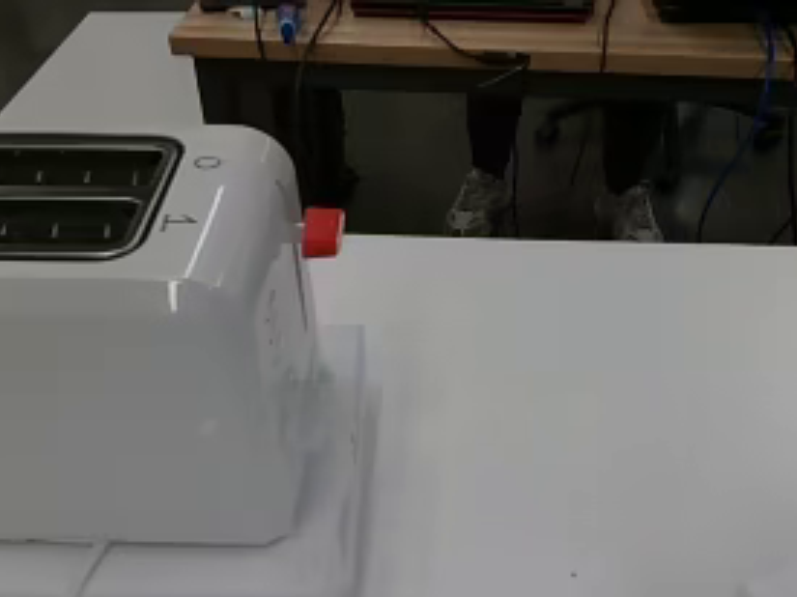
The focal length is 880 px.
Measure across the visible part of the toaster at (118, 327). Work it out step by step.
Physical span ~ 21.7 cm
Edges: (118, 134), (118, 540)
Span in the image = 540 - 134 = 406 px
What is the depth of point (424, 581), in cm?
53.5
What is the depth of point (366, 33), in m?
1.28
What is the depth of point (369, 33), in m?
1.28
